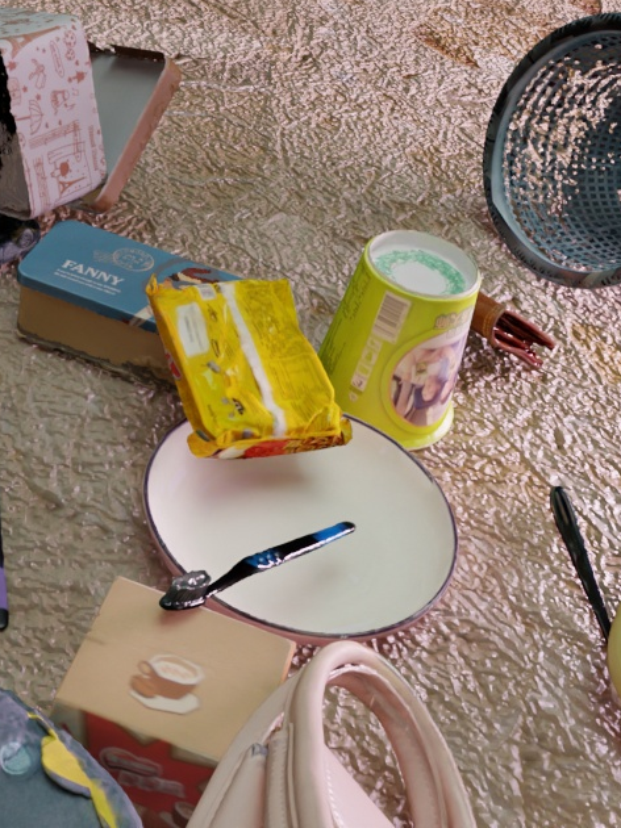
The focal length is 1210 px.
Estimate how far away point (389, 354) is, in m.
0.775
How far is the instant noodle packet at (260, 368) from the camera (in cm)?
75.1
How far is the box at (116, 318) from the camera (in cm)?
84.4
